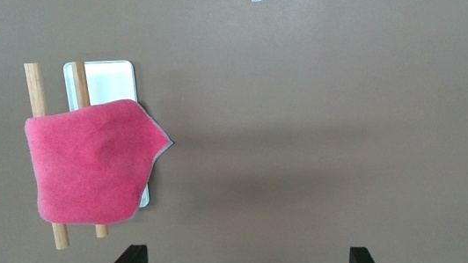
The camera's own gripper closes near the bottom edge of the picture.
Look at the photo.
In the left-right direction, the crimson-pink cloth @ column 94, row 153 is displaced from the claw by 0.220 metres to the left.
